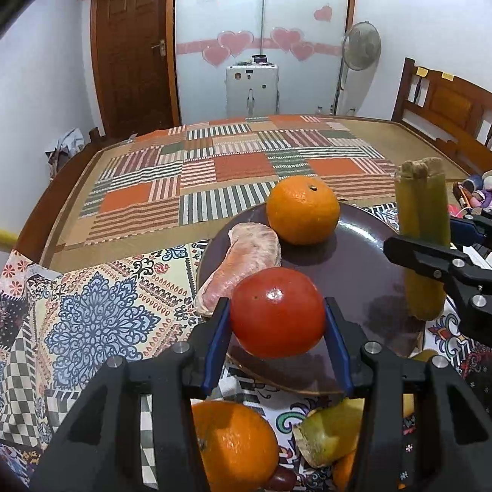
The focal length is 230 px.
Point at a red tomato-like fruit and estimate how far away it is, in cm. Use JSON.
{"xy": [278, 312], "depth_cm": 9.4}
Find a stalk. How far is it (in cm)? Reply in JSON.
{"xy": [424, 235], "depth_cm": 11.3}
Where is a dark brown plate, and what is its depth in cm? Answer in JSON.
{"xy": [357, 261], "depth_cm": 21.0}
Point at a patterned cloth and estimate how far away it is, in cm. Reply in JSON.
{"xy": [99, 313], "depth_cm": 16.6}
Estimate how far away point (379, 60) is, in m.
1.27
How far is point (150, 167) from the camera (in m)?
0.71
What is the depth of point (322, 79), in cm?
169.3
